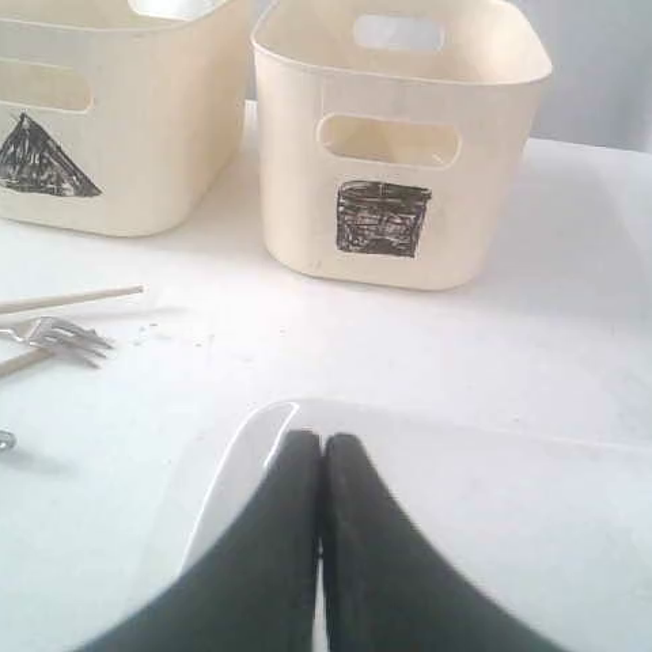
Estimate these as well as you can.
Input: The gripper must shift which way to line up with the plate at pixel x=527, y=516, left or right?
Output: right
Input: Given the gripper's current pointing direction, how far ahead of the fingertips is the plate at pixel x=527, y=516? No need to be exact. Spell it out.
Output: one hundred fifty-eight millimetres
Input: Q: Based on the wrist camera image, which vertical direction must the end effector shift to point directly at the plate at pixel x=527, y=516?
Output: down
